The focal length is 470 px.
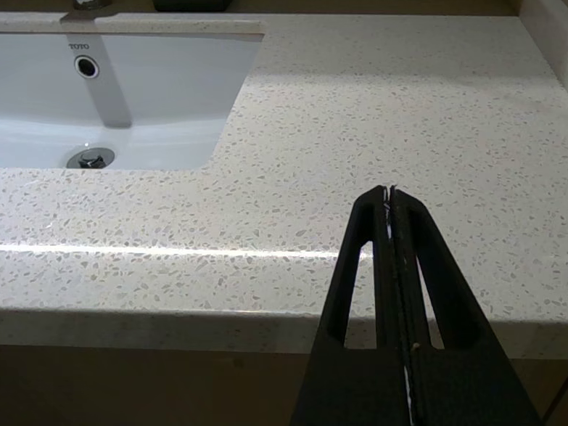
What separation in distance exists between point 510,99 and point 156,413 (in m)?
0.379

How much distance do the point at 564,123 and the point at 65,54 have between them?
0.586 metres

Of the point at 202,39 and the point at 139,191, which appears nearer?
the point at 139,191

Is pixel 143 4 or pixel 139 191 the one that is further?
pixel 143 4

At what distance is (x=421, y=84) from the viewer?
415mm

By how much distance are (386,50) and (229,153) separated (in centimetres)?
22.2

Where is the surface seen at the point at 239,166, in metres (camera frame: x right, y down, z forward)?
(-0.030, -0.033, 0.348)

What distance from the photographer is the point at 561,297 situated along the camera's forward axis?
0.751 feet

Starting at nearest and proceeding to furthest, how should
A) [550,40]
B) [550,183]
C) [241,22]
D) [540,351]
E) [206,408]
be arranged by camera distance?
[540,351] < [550,183] < [206,408] < [550,40] < [241,22]

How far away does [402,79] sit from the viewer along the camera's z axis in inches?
16.77

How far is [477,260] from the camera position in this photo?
0.253 metres

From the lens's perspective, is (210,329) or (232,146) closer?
(210,329)

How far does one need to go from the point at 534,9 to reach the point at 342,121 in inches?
10.70

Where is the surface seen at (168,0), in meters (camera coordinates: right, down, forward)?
(-0.139, -0.261, 0.604)

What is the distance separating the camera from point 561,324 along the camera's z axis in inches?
8.68

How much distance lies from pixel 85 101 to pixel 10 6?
0.485 feet

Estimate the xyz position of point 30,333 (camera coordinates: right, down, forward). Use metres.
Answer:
(-0.142, 0.069, 0.287)

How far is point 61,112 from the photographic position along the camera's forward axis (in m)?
0.683

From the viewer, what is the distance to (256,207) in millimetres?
311

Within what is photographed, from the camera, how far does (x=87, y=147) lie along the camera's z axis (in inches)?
26.04

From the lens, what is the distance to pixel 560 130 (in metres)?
0.335

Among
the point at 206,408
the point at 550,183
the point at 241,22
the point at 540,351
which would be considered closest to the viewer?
the point at 540,351
